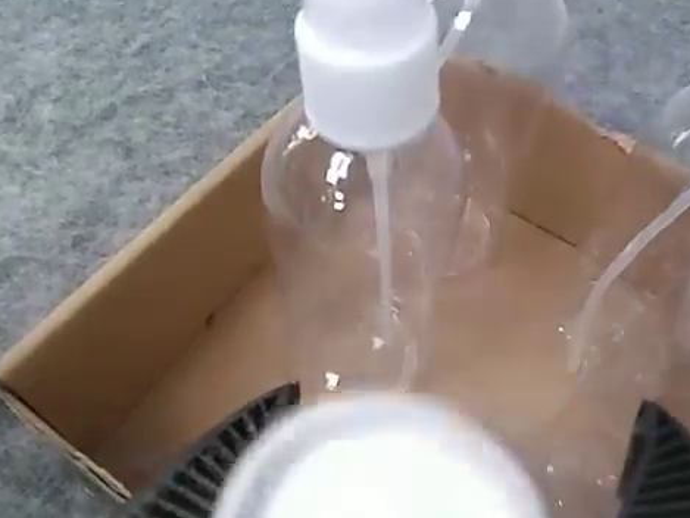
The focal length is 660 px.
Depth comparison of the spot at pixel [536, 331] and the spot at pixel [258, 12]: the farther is the spot at pixel [258, 12].
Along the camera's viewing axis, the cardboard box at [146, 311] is 208mm out.
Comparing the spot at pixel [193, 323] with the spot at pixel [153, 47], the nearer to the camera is the spot at pixel [193, 323].
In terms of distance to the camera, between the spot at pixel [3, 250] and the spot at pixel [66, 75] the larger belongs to the spot at pixel [66, 75].
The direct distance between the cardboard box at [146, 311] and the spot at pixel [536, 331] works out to 133mm.
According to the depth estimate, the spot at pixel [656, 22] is 339mm from the camera.
